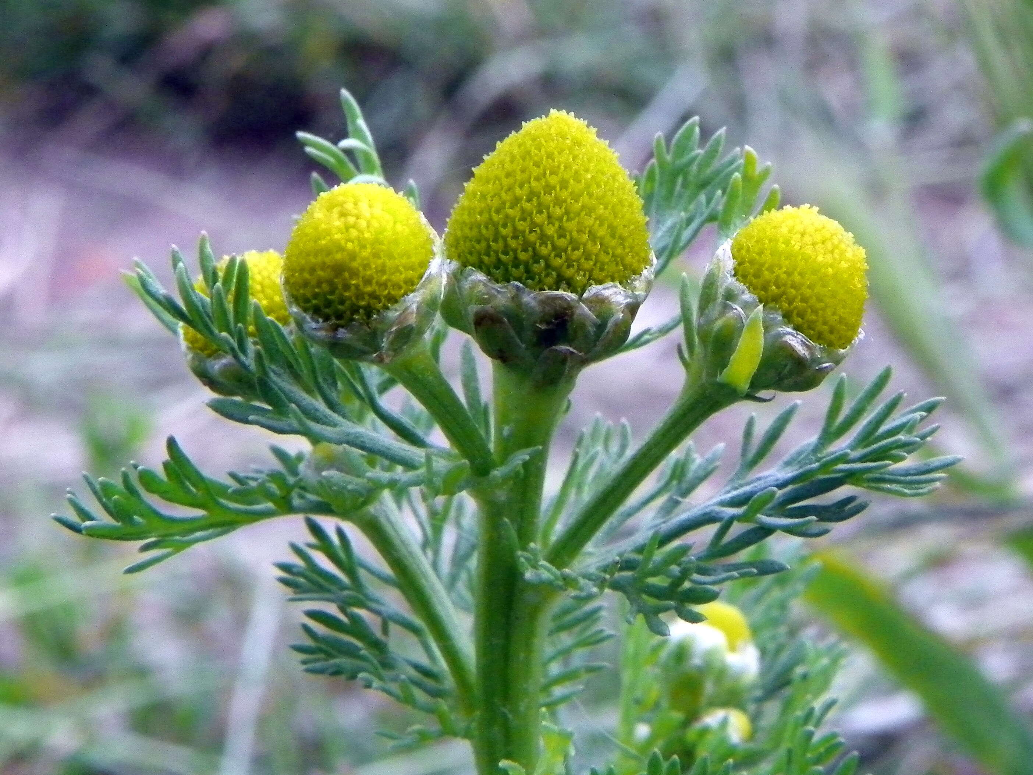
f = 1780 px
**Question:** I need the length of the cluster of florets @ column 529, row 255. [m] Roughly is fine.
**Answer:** 0.02 metres

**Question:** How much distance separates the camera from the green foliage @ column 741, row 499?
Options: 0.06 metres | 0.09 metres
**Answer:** 0.06 metres

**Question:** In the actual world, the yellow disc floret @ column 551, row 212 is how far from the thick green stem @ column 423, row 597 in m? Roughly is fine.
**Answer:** 0.02 metres

